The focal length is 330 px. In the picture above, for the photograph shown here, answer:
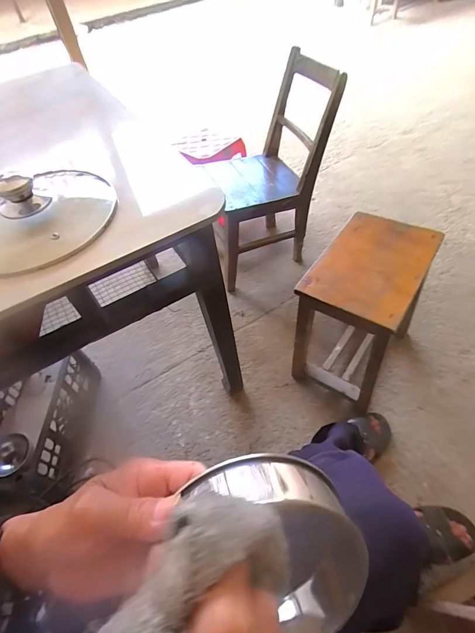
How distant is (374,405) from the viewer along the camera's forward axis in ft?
3.177

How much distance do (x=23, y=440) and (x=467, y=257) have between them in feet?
5.306

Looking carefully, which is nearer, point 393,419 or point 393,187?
point 393,419

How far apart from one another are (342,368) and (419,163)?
1205 mm

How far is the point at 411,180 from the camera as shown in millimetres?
1539

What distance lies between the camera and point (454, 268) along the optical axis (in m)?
1.237

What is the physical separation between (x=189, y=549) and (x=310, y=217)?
1460 millimetres

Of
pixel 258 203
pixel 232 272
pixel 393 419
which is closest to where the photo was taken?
pixel 393 419

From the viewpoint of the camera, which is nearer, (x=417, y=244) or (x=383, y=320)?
(x=383, y=320)

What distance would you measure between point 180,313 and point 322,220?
2.480ft

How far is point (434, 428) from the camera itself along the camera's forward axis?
0.925 m

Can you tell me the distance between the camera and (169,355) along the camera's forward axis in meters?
1.118

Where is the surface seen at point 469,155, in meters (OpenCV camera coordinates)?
(1.141, -0.790, 1.639)

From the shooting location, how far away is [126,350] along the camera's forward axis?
3.737 ft

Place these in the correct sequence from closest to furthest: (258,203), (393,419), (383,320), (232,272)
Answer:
(383,320) < (393,419) < (258,203) < (232,272)

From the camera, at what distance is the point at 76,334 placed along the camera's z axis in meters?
0.555

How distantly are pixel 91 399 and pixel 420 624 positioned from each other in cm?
97.1

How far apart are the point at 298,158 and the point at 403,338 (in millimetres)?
1180

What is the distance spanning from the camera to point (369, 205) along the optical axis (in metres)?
1.504

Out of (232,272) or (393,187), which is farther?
(393,187)

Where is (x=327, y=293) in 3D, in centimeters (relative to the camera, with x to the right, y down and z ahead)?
(19.3, -4.8, 71.5)

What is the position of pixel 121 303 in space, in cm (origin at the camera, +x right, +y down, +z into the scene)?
(-20.1, -2.2, 58.0)

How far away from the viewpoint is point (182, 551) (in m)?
0.139
